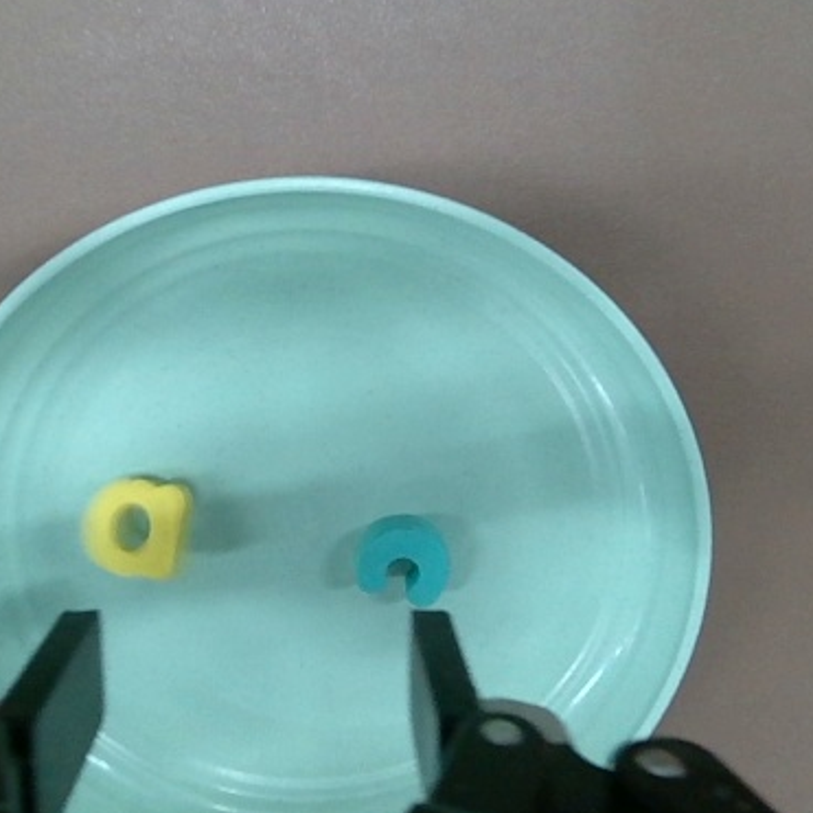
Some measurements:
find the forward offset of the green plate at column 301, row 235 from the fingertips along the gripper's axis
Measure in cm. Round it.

5

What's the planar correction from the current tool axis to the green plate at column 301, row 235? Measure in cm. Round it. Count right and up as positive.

[1, 8]

